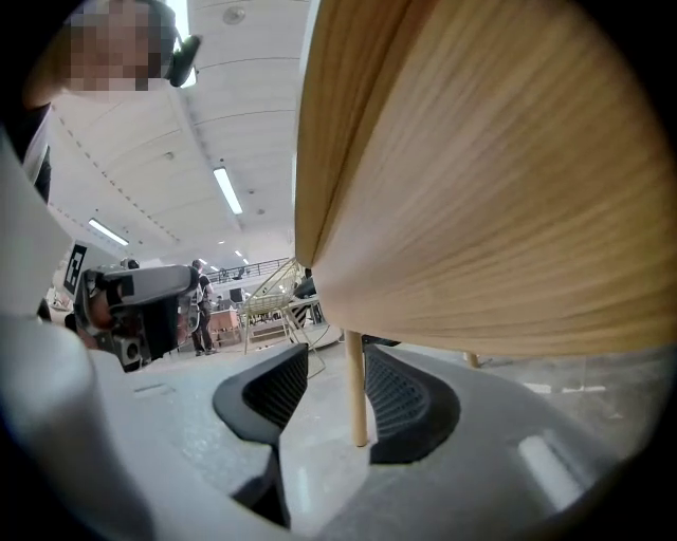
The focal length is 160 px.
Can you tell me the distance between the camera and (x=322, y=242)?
20.8cm

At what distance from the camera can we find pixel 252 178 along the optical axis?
2.51 metres

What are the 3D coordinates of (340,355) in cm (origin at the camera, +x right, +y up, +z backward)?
(2.9, -60.5, -100.5)

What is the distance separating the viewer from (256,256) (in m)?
4.56

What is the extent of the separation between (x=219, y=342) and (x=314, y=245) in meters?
3.83

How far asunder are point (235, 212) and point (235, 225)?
770 mm

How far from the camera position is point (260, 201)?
3138mm

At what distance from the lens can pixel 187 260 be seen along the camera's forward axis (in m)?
3.96

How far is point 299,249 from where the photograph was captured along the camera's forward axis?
24.5 cm

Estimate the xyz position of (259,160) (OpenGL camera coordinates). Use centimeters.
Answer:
(-126.5, 178.0, -221.4)

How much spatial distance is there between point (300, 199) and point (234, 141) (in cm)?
277.6

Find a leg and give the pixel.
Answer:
[358, 391]

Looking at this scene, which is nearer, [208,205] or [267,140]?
[267,140]

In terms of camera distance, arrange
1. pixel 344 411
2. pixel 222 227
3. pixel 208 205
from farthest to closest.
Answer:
pixel 222 227
pixel 208 205
pixel 344 411

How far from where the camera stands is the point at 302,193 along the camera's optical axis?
132mm

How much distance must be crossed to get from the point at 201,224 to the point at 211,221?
10.39 inches

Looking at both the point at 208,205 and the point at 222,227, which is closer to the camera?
the point at 208,205

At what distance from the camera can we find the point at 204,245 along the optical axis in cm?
384.5
